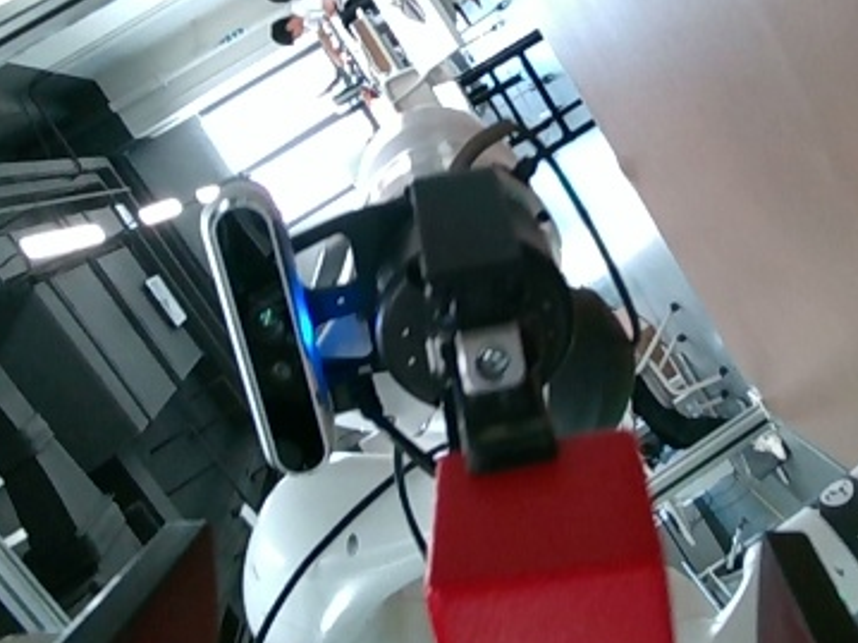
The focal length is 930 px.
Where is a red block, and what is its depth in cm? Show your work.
Location: (543, 586)
Edge pixels: (431, 614), (665, 581)
Apparent size = sqrt((665 - 431)^2 + (614 - 581)^2) = 236 px
Real size: about 7.3 cm
Depth = focal length * real size / apparent size = 930 * 7.3 / 236 = 28.8 cm
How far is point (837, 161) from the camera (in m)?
0.79
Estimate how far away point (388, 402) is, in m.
0.46
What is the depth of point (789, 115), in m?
0.82
